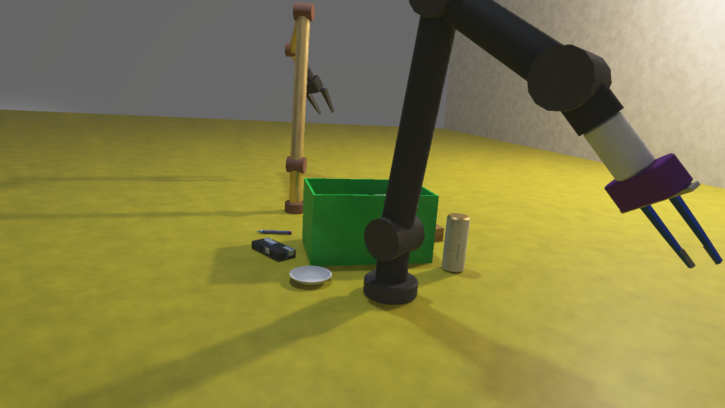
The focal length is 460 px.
Prompt: Depth of the bowl at pixel [310, 274] from the viewer? Round it.
Response: 101 cm

Prompt: Guess how far the can at pixel [455, 242] is from the lens. Round it.
Response: 106 cm

Prompt: Who is nearer to the camera, point [8, 156] or the box at pixel [273, 249]?
Response: The box at pixel [273, 249]

Prompt: what depth is point [598, 298] at
Round it.
Response: 99 cm

Prompt: Identify whichever of point [719, 211] and point [669, 185] lies farther from the camera.
Response: Point [719, 211]

Prompt: Distance of point [399, 275] from the lens? Round it.
Response: 91 cm

Prompt: What's the depth to point [471, 240]? Round it.
Response: 134 cm

